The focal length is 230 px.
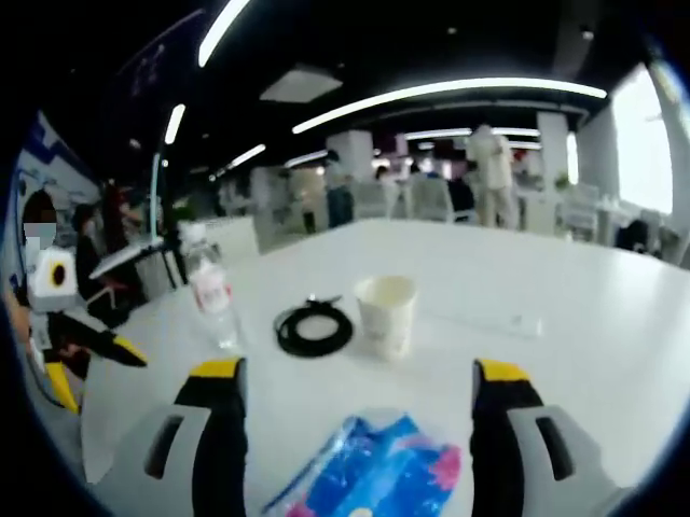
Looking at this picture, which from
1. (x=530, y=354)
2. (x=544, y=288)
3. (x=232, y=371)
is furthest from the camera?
(x=544, y=288)

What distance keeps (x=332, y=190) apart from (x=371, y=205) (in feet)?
2.96

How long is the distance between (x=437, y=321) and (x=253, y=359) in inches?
10.05

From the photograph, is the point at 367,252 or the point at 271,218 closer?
the point at 367,252

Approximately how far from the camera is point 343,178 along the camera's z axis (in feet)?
11.26

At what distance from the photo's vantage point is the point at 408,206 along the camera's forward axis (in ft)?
10.86

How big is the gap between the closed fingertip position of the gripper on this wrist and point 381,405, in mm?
101

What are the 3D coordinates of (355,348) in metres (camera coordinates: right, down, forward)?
(-0.002, 0.109, 0.272)

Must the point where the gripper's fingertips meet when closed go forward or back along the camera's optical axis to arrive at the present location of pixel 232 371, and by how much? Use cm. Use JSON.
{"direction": "back", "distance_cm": 4.6}

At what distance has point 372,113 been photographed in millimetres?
4550

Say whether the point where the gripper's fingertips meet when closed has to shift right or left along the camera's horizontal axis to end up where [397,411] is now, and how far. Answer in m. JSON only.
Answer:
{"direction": "right", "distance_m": 0.026}

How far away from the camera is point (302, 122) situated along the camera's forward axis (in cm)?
421.5

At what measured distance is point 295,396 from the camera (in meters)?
0.20

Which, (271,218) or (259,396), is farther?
(271,218)

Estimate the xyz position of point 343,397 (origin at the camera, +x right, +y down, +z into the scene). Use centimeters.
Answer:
(-1.3, 13.7, 20.0)

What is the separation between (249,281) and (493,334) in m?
0.51

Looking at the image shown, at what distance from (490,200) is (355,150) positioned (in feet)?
11.97

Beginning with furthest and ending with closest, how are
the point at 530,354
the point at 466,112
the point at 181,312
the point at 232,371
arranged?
the point at 466,112, the point at 181,312, the point at 530,354, the point at 232,371

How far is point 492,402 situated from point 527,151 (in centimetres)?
574.6

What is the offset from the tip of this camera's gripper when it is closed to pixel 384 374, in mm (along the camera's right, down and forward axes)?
(19, 67, 98)

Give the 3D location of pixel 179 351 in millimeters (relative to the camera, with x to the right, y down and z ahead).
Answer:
(-281, 143, 262)

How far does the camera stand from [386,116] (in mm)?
4556

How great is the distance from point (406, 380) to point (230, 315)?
24.2 cm

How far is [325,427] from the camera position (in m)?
0.17

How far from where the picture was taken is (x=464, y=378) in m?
0.20

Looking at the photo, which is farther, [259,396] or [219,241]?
[219,241]

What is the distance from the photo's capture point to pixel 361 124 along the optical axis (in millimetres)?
4822
